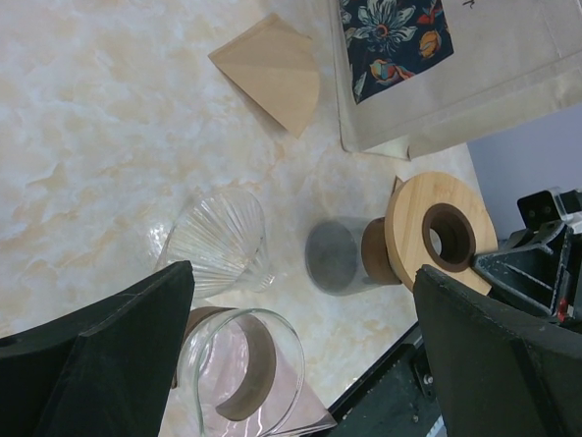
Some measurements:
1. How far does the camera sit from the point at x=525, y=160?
69.3 cm
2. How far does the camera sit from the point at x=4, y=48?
27.3 cm
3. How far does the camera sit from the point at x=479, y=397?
9.2 cm
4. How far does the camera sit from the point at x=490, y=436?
8.6 cm
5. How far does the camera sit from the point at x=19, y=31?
27.9 cm
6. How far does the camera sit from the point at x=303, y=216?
42.4 cm
